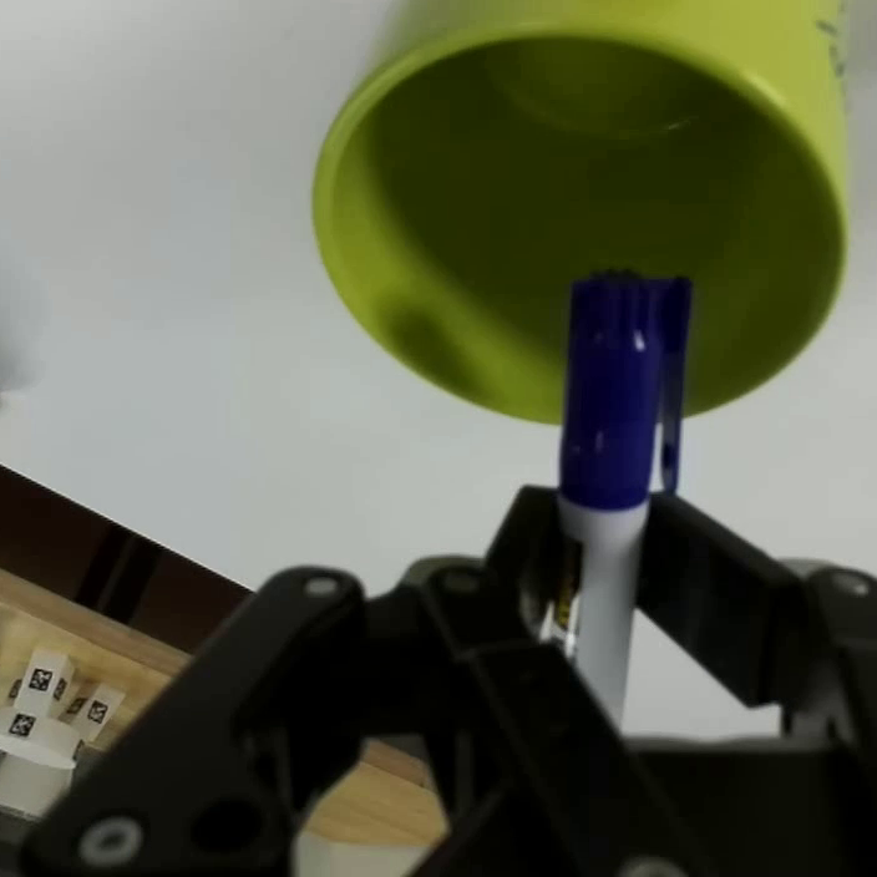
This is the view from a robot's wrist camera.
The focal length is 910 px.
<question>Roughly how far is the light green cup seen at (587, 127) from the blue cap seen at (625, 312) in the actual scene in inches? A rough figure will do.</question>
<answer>Roughly 4 in.</answer>
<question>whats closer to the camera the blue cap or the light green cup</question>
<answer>That's the blue cap.</answer>
